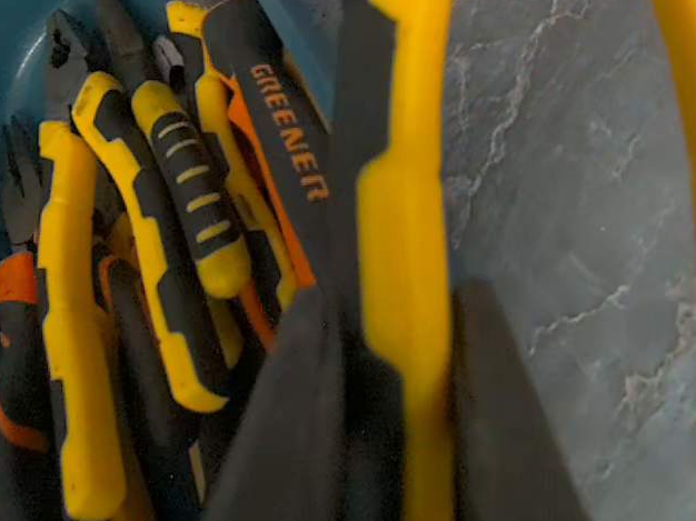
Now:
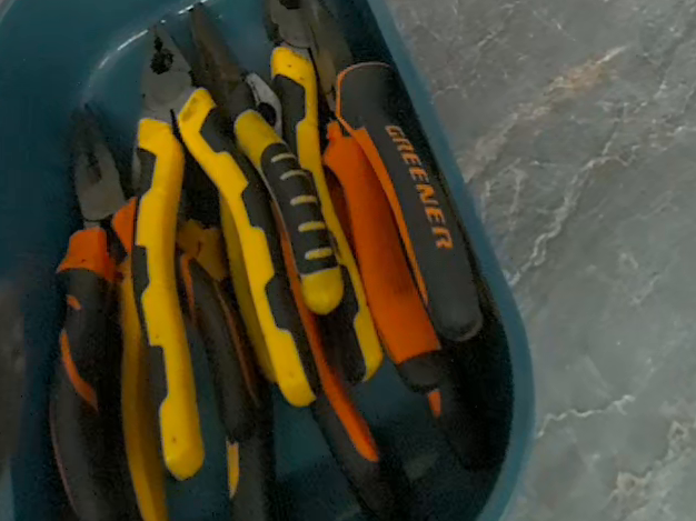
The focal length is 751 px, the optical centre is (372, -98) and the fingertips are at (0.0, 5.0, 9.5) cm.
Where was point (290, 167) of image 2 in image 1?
[180, 137]
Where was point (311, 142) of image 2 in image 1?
[214, 99]
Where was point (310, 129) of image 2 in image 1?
[211, 84]
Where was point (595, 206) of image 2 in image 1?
[552, 76]
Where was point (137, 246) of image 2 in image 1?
[42, 267]
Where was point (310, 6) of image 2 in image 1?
out of view
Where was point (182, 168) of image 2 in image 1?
[88, 165]
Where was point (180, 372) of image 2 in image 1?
[85, 403]
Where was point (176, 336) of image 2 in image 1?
[82, 361]
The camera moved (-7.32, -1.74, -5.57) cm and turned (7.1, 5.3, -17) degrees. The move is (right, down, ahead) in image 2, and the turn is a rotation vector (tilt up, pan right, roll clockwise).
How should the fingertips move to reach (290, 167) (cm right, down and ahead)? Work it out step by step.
In image 1: (180, 137)
Lens distortion: small
Without the rotation = (180, 137) rotated by (-7.1, -5.3, 17) degrees = (14, 168)
Shift in x = 14 - 290 = -276 px
Pixels from centre = 14 - 372 = -358 px
Depth = (focal length × move right - pixels from centre × move ahead) / shift = (751 × (-7.32) - (-358) × (-5.57)) / (-276) = (-5497.32 - 1994.06) / (-276) = -7491.38 / (-276) = 27.1 cm
Right of the camera ≈ -2.9 cm
Down from the camera ≈ 9.0 cm
From the fingertips = (right, down, depth) - fingertips = (-2.9, 9.0, 27.1) - (0.0, 5.0, 9.5) = (-2.9, 4.0, 17.6) cm
Between the fingers? no
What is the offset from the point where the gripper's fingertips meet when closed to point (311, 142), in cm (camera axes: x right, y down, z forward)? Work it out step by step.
In image 1: (214, 99)
Lens distortion: small
Without the rotation = (214, 99) rotated by (-7.1, -5.3, 17) degrees = (64, 138)
Shift in x = 64 - 311 = -247 px
Pixels from centre = 64 - 372 = -308 px
Depth = (focal length × move right - pixels from centre × move ahead) / shift = (751 × (-7.32) - (-308) × (-5.57)) / (-247) = (-5497.32 - 1715.56) / (-247) = -7212.88 / (-247) = 29.2 cm
Right of the camera ≈ -2.3 cm
Down from the camera ≈ 8.8 cm
From the fingertips = (right, down, depth) - fingertips = (-2.3, 8.8, 29.2) - (0.0, 5.0, 9.5) = (-2.3, 3.8, 19.7) cm
Between the fingers? no
